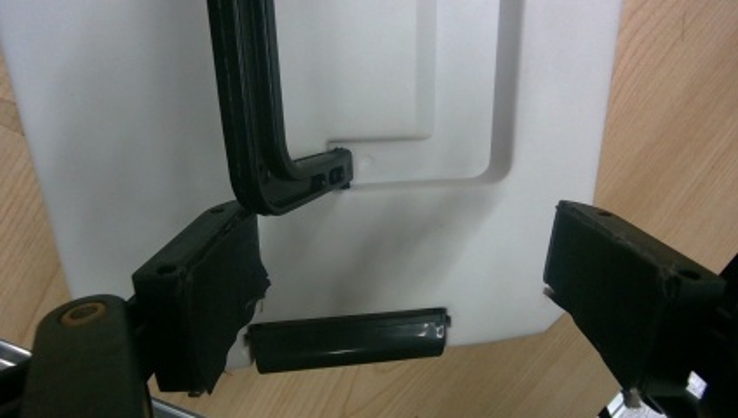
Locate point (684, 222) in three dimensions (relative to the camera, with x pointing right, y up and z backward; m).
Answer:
(0.141, -0.006, -0.167)

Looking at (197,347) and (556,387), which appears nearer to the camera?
(197,347)

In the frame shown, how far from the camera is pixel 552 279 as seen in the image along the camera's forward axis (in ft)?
0.313

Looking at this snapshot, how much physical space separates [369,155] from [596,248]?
0.219 ft

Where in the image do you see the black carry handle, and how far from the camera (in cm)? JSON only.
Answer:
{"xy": [253, 131], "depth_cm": 6.3}

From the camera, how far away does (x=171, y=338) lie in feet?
0.210

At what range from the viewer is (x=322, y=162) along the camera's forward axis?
0.325 feet

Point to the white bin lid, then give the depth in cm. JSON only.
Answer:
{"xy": [140, 112], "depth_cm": 10.5}

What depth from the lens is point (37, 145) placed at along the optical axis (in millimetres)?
104

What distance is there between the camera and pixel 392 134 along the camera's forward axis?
4.63 inches

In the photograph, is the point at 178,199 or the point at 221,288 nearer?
the point at 221,288

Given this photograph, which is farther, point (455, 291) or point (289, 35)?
point (455, 291)

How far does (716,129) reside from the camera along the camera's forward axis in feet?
0.515

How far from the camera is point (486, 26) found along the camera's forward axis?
113 millimetres

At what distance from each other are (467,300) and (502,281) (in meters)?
0.014

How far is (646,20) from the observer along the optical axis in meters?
0.141

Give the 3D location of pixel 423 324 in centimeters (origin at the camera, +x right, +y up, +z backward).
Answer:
(1.9, -4.0, -13.2)

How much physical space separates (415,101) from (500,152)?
3.3 cm

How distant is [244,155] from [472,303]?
0.103 metres
